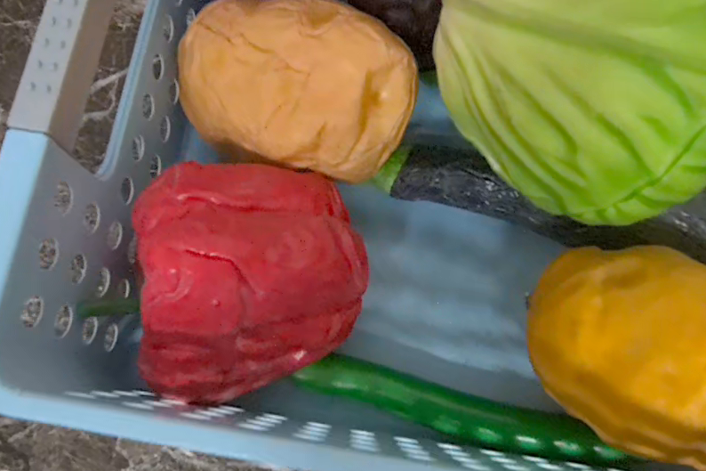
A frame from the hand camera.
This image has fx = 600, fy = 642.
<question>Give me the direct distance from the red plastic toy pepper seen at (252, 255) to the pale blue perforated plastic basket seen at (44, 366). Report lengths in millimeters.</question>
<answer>roughly 60 millimetres</answer>
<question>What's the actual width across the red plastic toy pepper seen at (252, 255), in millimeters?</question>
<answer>roughly 67 millimetres</answer>
